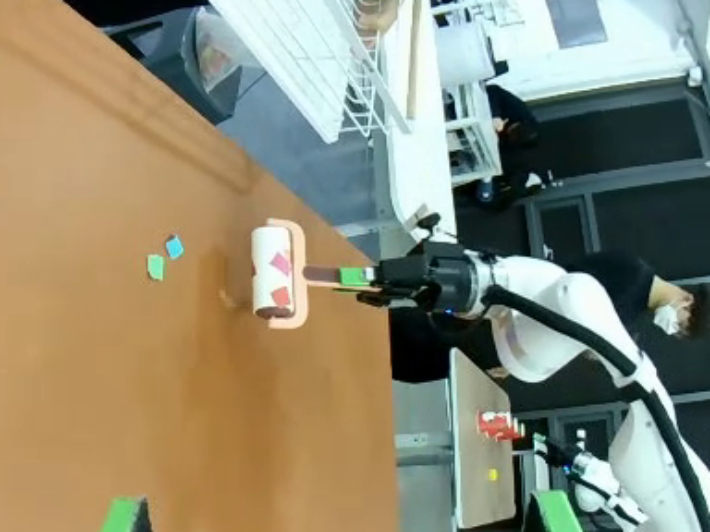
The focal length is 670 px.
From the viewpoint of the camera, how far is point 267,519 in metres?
0.76

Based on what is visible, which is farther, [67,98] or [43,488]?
[67,98]

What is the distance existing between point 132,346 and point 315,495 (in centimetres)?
41.0

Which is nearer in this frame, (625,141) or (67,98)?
(67,98)

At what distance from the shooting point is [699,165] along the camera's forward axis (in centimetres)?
320.2

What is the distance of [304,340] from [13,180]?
52.7 centimetres

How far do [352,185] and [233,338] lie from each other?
2.51 m

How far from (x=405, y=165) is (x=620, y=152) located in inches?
88.93

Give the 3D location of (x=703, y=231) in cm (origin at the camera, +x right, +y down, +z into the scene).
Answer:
(178.1, -20.4, 312.0)

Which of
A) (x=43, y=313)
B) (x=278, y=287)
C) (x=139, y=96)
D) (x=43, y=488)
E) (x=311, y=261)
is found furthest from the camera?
(x=311, y=261)

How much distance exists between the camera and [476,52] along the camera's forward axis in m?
2.80

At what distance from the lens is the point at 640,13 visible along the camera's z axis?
338.8 cm

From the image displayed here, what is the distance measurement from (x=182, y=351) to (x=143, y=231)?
12.9 cm

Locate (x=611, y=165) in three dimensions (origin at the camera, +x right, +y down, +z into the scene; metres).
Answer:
(1.354, -0.550, 3.363)

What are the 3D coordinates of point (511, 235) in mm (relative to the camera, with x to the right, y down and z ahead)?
(820, -167, 3462)

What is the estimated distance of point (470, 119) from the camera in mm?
2919

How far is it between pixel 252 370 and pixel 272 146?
182.3 centimetres

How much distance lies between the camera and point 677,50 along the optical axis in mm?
3276

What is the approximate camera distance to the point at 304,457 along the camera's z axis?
0.88 metres

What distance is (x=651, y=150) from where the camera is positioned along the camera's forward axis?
3.31 meters

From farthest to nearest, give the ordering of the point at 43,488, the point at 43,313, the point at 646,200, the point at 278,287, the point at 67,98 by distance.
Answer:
the point at 646,200, the point at 278,287, the point at 67,98, the point at 43,313, the point at 43,488

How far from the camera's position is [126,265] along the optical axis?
24.01 inches
